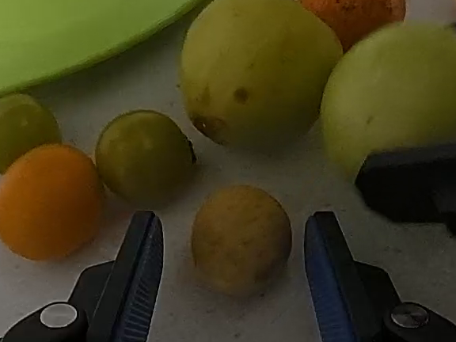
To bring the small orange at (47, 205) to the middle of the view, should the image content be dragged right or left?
right
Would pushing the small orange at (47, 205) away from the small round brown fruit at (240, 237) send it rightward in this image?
no
